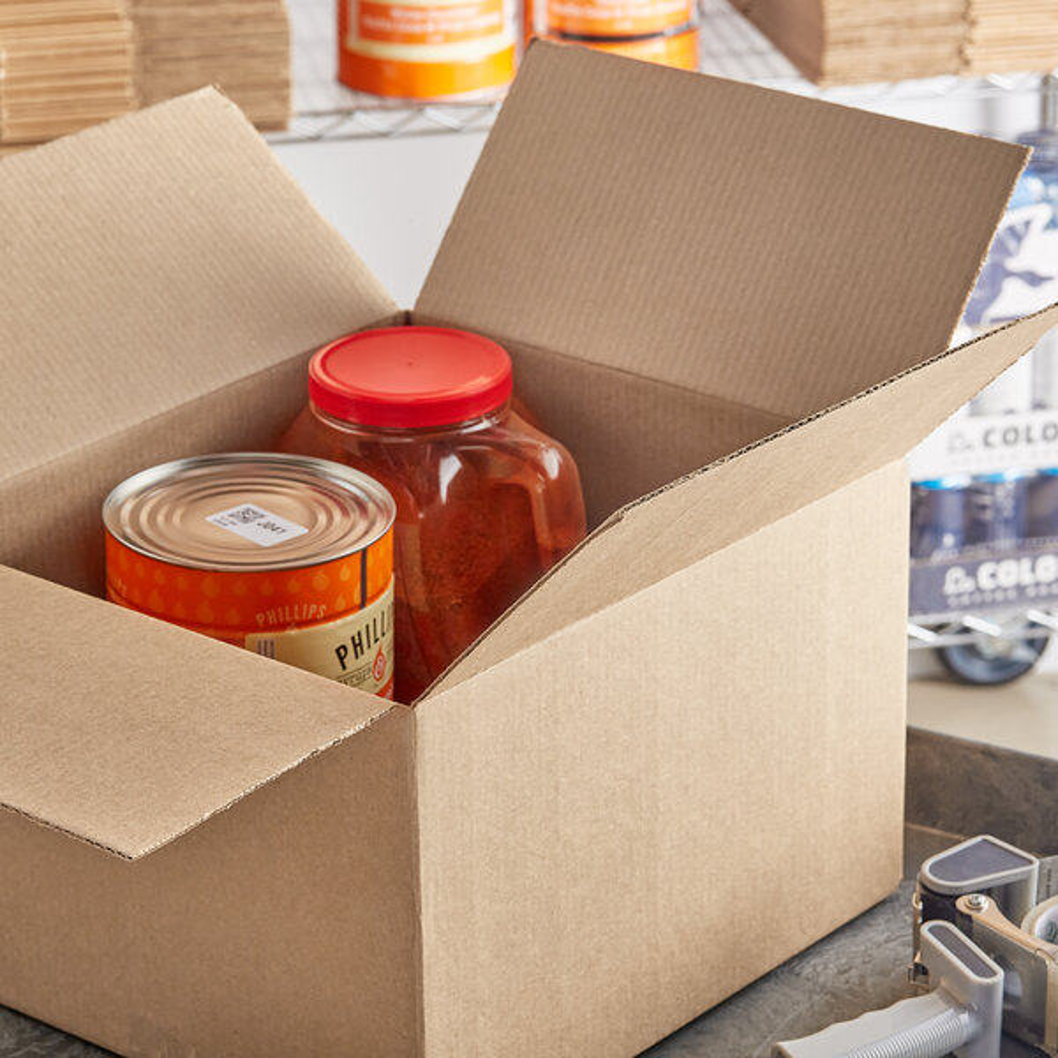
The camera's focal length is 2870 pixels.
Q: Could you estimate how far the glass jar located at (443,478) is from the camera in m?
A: 1.63 m
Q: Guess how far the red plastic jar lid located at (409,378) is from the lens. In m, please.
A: 1.64 m
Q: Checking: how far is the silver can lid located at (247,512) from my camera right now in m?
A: 1.55 m
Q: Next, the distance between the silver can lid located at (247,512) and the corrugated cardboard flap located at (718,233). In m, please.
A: 0.33 m
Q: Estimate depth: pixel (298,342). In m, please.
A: 1.72 m
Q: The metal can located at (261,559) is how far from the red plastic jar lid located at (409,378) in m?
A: 0.20 m
